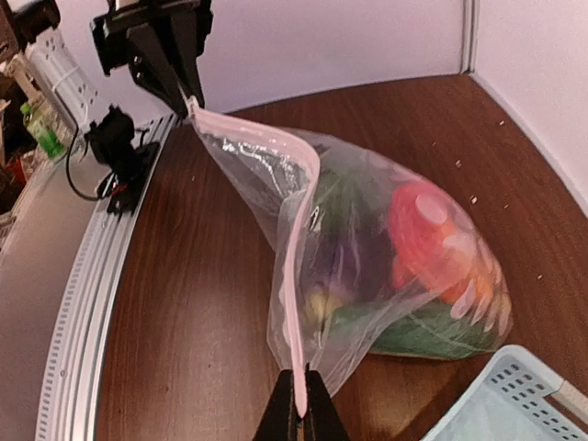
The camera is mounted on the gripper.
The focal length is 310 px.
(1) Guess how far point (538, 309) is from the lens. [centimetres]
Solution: 26.8
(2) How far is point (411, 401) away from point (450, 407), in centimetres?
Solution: 4.1
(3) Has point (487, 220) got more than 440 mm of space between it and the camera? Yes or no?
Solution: no
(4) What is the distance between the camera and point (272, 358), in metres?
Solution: 0.307
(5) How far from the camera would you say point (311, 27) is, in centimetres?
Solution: 55.1
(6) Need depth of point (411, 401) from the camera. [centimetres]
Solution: 25.0
